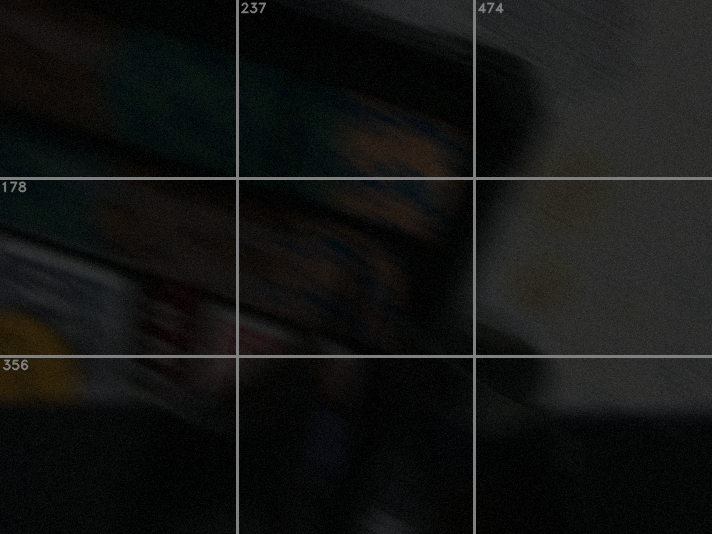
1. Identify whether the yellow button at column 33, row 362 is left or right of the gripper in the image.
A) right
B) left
B) left
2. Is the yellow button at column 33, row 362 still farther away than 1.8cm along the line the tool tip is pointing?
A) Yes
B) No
B) No
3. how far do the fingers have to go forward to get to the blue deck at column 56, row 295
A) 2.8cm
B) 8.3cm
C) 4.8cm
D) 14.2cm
A) 2.8cm
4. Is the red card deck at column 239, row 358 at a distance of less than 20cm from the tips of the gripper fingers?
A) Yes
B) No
A) Yes
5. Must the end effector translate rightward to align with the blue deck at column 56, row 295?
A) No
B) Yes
A) No
